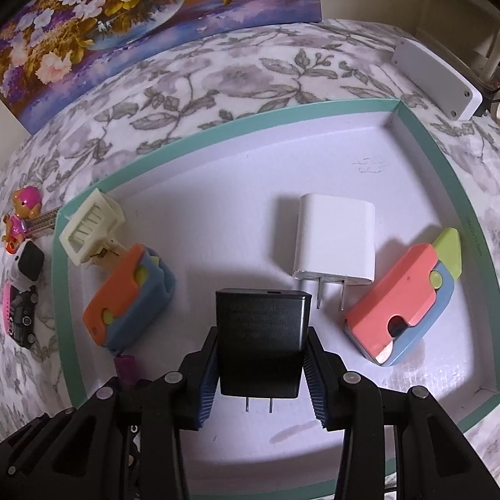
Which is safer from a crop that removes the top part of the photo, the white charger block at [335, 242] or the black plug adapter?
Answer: the black plug adapter
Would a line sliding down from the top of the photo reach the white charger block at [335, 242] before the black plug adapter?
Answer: yes
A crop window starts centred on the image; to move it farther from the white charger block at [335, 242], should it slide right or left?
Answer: left
